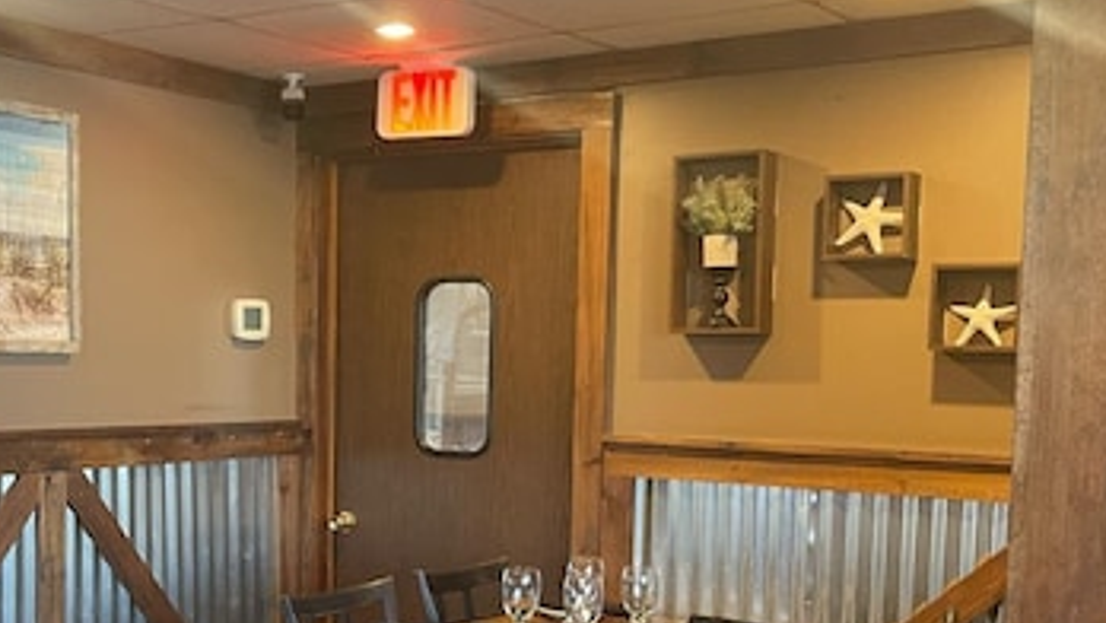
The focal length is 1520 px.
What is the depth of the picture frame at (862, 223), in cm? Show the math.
Endpoints: (819, 217), (918, 217)
Real size: about 27.3 cm
Size in the image = 918 - 819 = 99 px
Depth = focal length * real size / size in the image = 1520 * 27.3 / 99 = 419.2 cm
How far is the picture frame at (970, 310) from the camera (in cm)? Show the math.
Endpoints: (975, 263), (975, 357)
Real size: about 24.8 cm
Size in the image = 357 - 263 = 94 px
Depth = focal length * real size / size in the image = 1520 * 24.8 / 94 = 401.0 cm
